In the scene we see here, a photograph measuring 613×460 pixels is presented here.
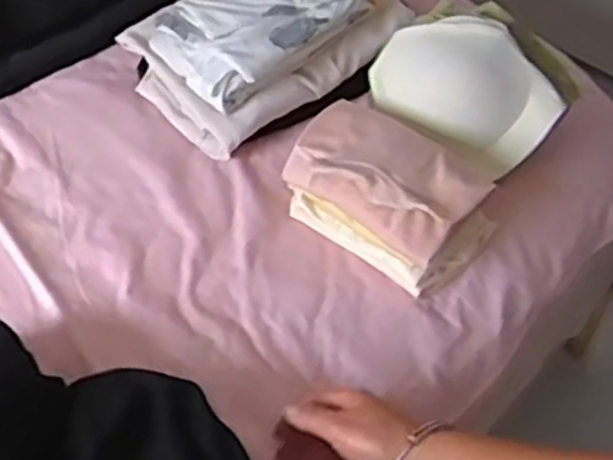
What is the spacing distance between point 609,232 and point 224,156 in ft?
1.35

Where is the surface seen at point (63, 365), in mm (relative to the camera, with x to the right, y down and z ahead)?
(-212, 118, 725)

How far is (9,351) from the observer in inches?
25.59

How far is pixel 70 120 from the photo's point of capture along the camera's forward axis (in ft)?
2.96

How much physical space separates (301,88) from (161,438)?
0.43 meters

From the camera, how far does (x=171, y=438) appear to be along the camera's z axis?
609mm

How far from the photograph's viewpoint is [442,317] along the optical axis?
0.76m

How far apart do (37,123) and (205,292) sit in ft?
0.99

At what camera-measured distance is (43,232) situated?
817 mm

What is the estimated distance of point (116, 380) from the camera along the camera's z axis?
0.66 m

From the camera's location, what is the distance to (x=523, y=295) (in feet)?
2.59

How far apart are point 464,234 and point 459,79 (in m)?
0.16

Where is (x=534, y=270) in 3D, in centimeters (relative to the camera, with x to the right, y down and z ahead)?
(22.1, 4.0, 80.7)

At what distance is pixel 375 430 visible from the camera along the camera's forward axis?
23.37 inches

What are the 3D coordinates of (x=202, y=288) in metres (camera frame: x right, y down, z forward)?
(-0.097, 0.055, 0.776)

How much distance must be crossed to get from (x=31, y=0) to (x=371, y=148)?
0.46 metres

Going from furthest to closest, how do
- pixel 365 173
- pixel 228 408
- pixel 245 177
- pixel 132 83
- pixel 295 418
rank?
pixel 132 83, pixel 245 177, pixel 365 173, pixel 228 408, pixel 295 418

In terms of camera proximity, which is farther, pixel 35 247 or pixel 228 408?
pixel 35 247

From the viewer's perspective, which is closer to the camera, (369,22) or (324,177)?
(324,177)

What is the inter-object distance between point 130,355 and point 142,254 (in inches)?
4.39

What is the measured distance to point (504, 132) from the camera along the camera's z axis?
2.687ft

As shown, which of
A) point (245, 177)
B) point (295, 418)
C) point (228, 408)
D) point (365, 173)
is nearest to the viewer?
point (295, 418)

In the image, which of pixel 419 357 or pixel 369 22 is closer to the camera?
pixel 419 357
